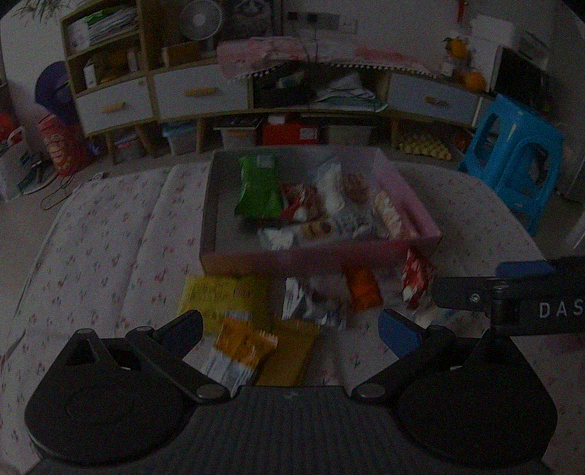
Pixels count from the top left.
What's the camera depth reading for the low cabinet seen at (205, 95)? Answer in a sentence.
From where the picture was taken, the low cabinet seen at (205, 95) is about 88.6 centimeters away.
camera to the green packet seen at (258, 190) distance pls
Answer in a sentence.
The range from the camera to the green packet seen at (258, 190) is 30.5 centimeters.
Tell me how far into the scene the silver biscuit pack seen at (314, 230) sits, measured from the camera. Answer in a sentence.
By my estimate, the silver biscuit pack seen at (314, 230) is 28.2 centimeters from the camera.
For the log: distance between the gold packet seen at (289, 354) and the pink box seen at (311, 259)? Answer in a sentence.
The gold packet seen at (289, 354) and the pink box seen at (311, 259) sit about 9.2 centimeters from each other.
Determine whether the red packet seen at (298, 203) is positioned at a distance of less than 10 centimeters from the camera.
No
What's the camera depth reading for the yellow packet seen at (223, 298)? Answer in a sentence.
In camera coordinates, the yellow packet seen at (223, 298) has a depth of 23.3 centimeters.
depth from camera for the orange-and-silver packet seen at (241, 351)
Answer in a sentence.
The orange-and-silver packet seen at (241, 351) sits 20.4 centimeters from the camera.
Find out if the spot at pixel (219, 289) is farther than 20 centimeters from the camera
Yes
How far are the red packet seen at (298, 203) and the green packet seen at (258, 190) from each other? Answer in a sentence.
Taking depth into account, the red packet seen at (298, 203) and the green packet seen at (258, 190) are 4.8 centimeters apart.
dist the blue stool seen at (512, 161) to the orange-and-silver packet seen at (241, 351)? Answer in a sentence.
A straight line from the blue stool seen at (512, 161) to the orange-and-silver packet seen at (241, 351) would be 103.7 centimeters long.
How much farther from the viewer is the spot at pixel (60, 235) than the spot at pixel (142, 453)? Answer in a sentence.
Depth-wise, the spot at pixel (60, 235) exceeds the spot at pixel (142, 453) by 27.3 centimeters.
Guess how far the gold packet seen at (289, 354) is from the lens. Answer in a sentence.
Along the camera's viewing axis, the gold packet seen at (289, 354) is 21.2 centimeters out.
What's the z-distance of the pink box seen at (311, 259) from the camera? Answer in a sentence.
In this image, the depth of the pink box seen at (311, 259) is roughly 25.8 centimeters.
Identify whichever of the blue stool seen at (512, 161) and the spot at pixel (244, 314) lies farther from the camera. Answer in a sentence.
Of the blue stool seen at (512, 161) and the spot at pixel (244, 314), the camera is farther from the blue stool seen at (512, 161).
